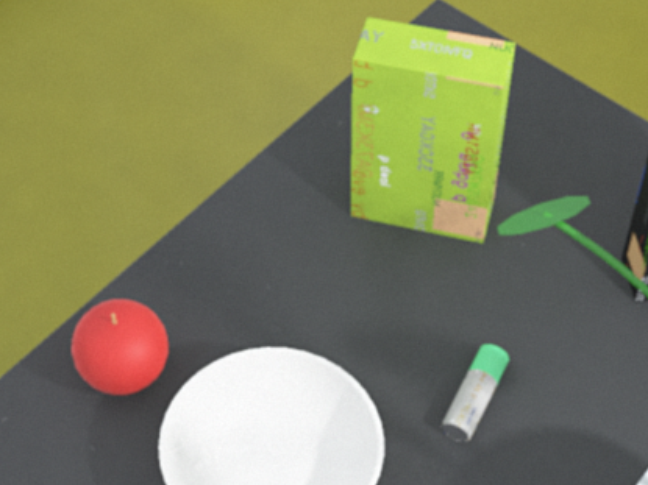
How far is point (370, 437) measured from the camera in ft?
3.357

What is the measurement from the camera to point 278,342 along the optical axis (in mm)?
1108

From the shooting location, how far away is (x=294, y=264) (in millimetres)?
1148

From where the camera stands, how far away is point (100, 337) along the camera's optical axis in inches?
40.94

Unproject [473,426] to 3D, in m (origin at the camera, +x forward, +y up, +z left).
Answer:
(1.052, -0.125, -0.102)

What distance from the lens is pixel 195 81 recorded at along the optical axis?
88.47 inches

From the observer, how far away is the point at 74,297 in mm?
2026

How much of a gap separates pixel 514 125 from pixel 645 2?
1.184 metres

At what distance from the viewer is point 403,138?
1.082m

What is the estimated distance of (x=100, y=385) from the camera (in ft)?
3.449

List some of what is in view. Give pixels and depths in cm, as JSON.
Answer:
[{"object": "box", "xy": [427, 127], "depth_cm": 106.6}, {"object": "bowl", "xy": [270, 448], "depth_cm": 105.3}, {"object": "battery", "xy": [475, 393], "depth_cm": 105.9}]

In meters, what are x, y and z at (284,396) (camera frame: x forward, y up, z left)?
(1.064, -0.107, 0.027)
